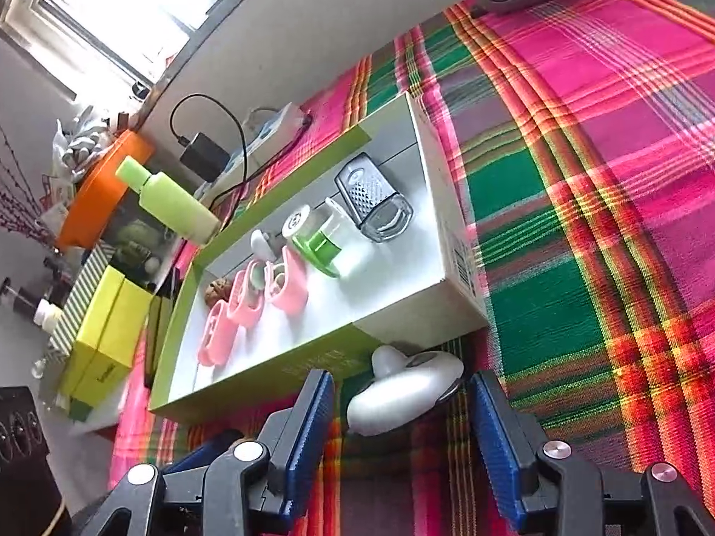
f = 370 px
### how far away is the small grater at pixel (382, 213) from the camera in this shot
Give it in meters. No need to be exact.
0.18 m.

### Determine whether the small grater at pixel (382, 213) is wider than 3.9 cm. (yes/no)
No.

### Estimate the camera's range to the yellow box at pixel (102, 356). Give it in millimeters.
403 mm.

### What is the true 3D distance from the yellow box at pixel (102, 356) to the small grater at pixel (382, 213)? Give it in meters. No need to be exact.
0.49 m.

